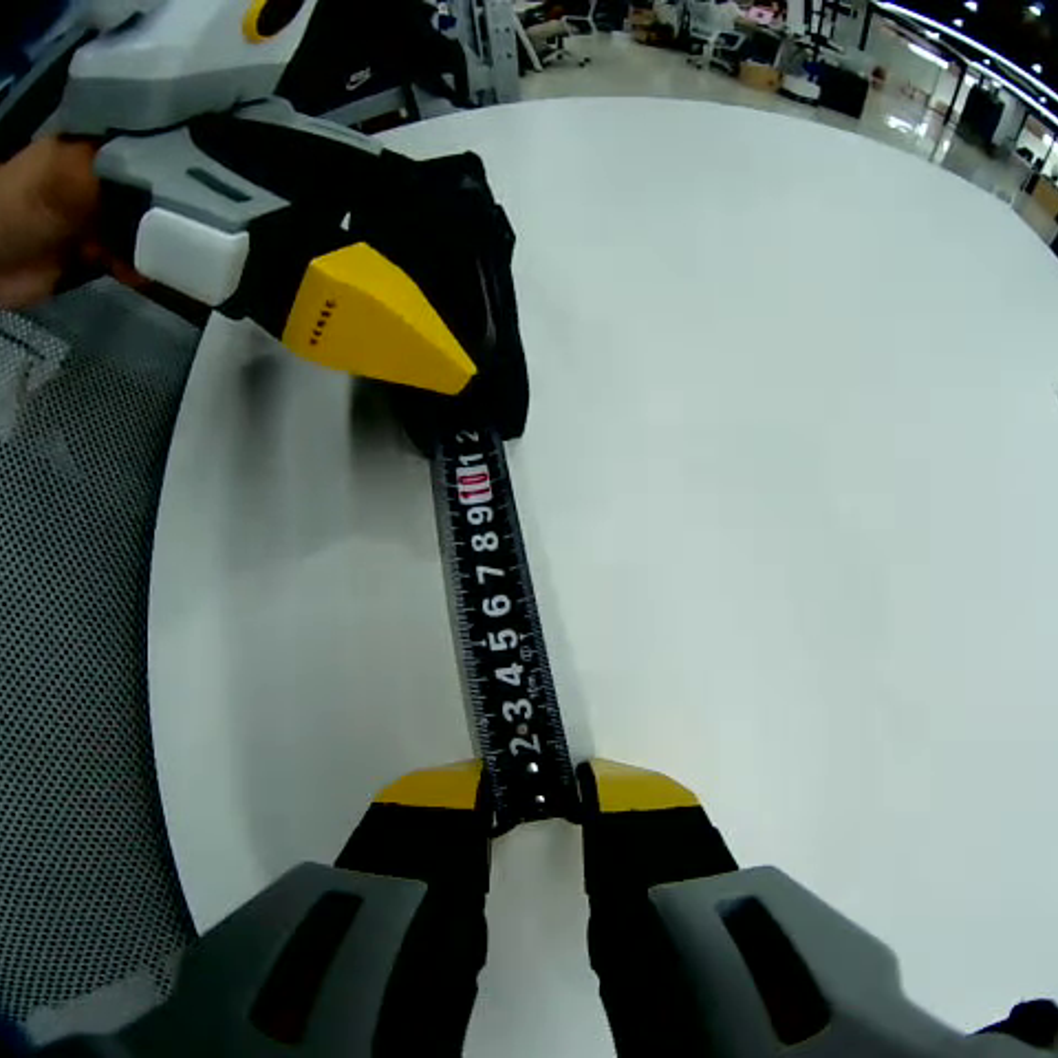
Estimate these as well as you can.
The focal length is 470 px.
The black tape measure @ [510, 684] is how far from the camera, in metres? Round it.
0.12
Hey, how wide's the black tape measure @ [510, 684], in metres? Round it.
0.02
